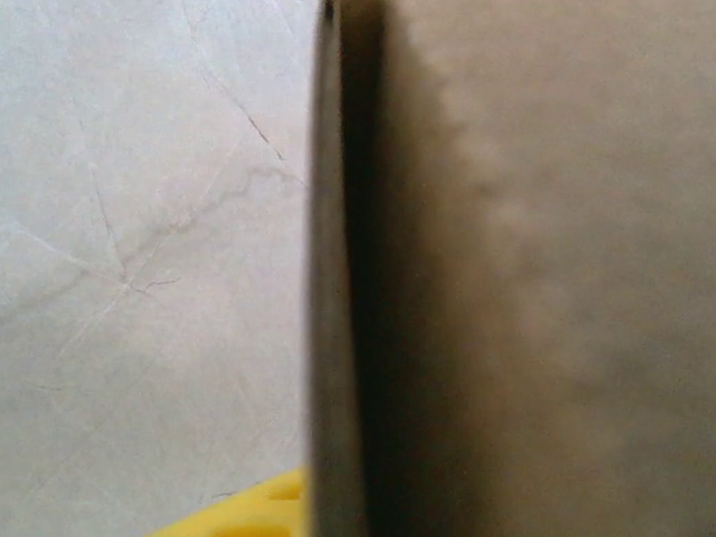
Q1. Is the surface at (55,429) located more distant from the camera compared to the surface at (177,311)? Answer in JSON.
A1. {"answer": false}

Q2. Camera-to-surface at (159,125) range? In centimetres, please. Answer in JSON.
A2. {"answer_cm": 15}

Q3. I want the depth gap: how far behind the surface at (204,67) is the surface at (301,137)? In centimetres, please. Answer in JSON.
A3. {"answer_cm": 3}

Q4. Estimate the camera's range to the surface at (193,510). In centimetres, please. Answer in JSON.
A4. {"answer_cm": 14}

Q5. depth of the surface at (253,189)
In centimetres, please. Answer in JSON.
A5. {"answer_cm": 17}

